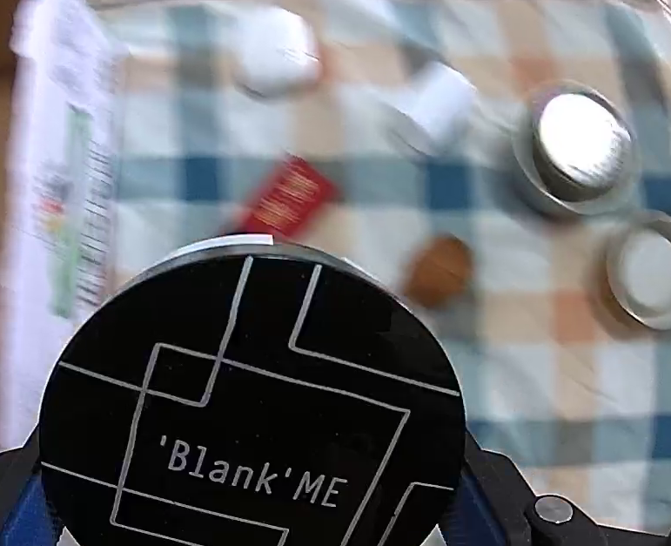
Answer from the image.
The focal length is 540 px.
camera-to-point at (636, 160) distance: 289 millimetres
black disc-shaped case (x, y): (249, 437)
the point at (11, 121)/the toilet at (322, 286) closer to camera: no toilet visible
